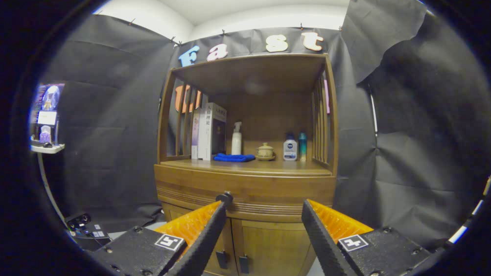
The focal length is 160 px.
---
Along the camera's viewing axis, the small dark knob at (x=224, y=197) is 35.6 centimetres out.
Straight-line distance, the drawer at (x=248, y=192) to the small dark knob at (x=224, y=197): 6.3 centimetres.
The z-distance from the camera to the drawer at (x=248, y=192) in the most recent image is 38.2 centimetres.
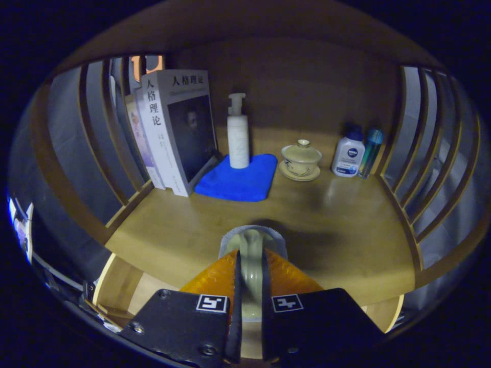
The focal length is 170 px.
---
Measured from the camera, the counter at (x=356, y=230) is 21.3 centimetres away.
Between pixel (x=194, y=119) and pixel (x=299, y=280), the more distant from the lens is pixel (x=194, y=119).
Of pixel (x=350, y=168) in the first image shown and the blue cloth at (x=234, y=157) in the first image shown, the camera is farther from pixel (x=350, y=168) in the first image shown.
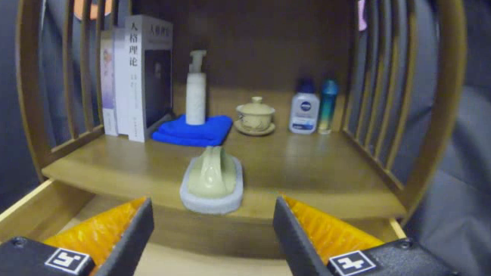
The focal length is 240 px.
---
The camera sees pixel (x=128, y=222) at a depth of 11.0 centimetres.
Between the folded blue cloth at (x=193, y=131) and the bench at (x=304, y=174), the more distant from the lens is the folded blue cloth.
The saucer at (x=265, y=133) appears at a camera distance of 51.7 centimetres.
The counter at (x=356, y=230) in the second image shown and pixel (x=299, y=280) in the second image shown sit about 19.6 centimetres from each other.
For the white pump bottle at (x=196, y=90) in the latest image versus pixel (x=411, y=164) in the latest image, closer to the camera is the white pump bottle at (x=196, y=90) in the latest image.
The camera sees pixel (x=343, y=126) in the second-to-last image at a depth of 28.7 centimetres.
